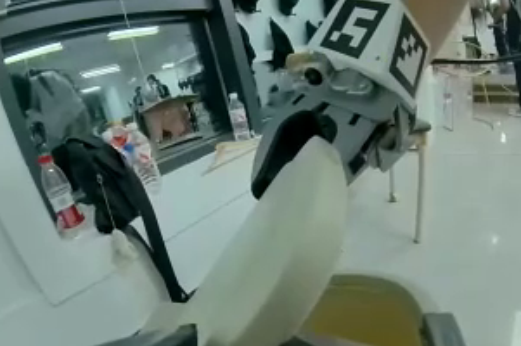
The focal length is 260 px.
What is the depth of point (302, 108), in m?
0.244
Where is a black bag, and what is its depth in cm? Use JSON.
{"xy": [96, 166], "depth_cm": 57.1}
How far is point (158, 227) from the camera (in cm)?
68.9
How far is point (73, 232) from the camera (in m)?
0.622
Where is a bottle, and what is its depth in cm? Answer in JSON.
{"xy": [61, 194], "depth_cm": 59.7}
